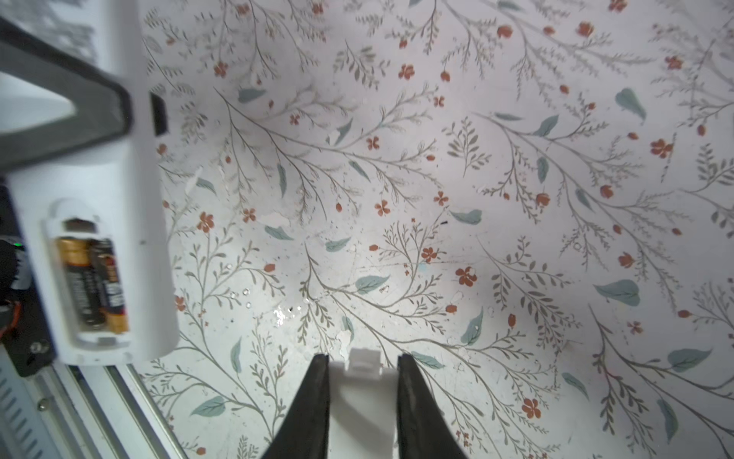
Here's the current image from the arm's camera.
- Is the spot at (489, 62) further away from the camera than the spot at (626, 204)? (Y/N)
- Y
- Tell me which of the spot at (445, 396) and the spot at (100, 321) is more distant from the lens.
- the spot at (445, 396)
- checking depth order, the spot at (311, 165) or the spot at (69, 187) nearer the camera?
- the spot at (69, 187)
